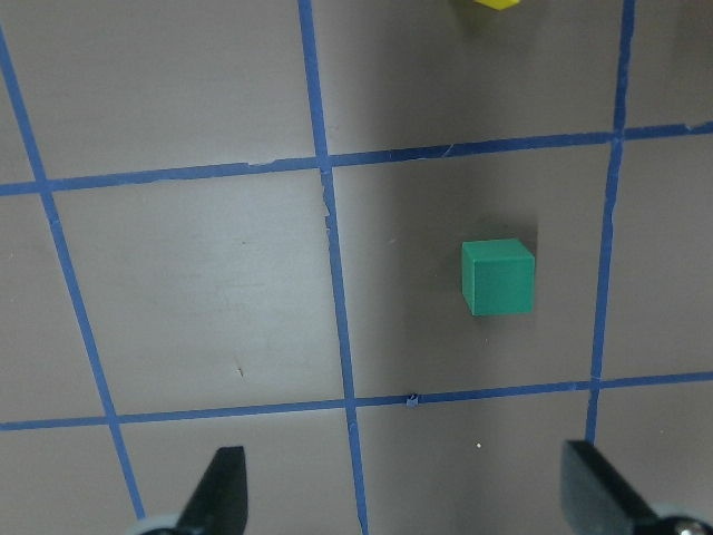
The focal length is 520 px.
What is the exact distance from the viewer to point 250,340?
49.0 centimetres

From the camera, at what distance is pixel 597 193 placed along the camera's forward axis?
43.9 cm

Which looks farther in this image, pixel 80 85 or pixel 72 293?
pixel 72 293

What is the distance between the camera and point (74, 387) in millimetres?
509

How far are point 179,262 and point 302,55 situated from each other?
0.207m

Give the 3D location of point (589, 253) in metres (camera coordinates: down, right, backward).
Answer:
(-0.014, 0.204, -0.458)

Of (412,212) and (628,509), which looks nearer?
(628,509)

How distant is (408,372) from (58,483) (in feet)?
1.295

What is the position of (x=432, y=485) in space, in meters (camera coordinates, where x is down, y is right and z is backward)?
(0.230, 0.078, -0.550)

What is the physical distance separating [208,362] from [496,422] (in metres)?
0.292

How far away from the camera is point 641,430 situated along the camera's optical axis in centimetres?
52.5

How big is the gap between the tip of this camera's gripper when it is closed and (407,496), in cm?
43.9

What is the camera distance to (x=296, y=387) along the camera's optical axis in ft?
1.668

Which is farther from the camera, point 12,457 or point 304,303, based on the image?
point 12,457

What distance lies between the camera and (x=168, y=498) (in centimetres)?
55.8

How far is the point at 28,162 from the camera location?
0.432 m

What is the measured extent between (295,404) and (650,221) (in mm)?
368

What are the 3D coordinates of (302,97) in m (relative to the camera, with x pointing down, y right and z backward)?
(-0.138, -0.046, -0.413)

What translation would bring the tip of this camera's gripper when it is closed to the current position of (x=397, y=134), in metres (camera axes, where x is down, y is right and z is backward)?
(-0.168, 0.018, -0.263)

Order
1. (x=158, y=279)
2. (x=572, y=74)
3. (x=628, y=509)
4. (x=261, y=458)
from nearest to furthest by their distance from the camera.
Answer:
(x=628, y=509) → (x=572, y=74) → (x=158, y=279) → (x=261, y=458)

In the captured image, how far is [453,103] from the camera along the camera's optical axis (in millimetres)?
414

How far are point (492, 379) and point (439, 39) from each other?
0.311 meters

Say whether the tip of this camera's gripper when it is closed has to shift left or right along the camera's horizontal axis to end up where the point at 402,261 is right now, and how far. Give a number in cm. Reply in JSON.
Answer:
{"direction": "right", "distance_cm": 2.6}

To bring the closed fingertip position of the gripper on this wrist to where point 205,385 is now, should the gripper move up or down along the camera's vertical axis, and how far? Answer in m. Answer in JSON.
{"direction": "down", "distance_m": 0.056}

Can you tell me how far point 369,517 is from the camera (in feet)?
1.858

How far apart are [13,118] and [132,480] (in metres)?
0.374

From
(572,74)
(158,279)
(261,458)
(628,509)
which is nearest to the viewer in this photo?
(628,509)
